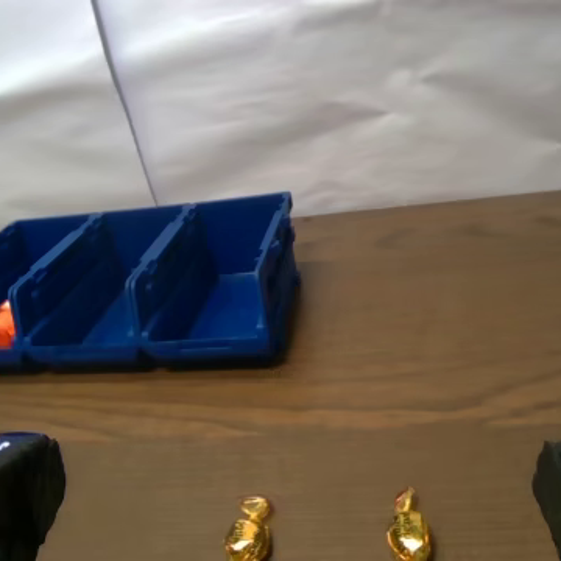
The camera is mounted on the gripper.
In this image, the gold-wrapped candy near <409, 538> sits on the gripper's right.
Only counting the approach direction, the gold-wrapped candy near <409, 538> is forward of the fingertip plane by 82 millimetres.
